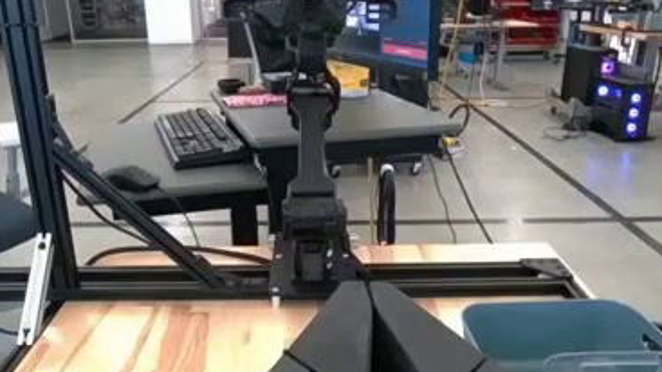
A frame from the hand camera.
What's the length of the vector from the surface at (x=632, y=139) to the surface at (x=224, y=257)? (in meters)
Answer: 4.89 m.
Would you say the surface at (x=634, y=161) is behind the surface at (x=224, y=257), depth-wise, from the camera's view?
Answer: Yes.
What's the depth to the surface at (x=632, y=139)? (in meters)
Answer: 5.00 m.
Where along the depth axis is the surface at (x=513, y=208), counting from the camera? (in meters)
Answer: 3.59 m.
